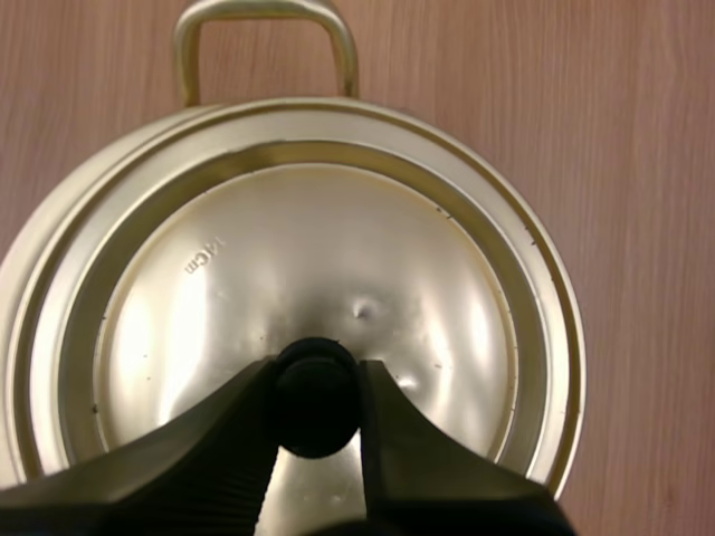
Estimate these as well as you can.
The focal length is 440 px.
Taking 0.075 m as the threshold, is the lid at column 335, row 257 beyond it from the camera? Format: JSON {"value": true}
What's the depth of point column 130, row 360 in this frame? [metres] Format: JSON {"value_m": 0.133}
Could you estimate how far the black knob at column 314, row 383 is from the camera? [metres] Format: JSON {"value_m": 0.113}
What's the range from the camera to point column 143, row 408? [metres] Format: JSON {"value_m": 0.133}
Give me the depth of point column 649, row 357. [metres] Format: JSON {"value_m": 0.241}
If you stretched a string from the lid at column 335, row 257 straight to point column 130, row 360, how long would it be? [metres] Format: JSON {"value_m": 0.071}
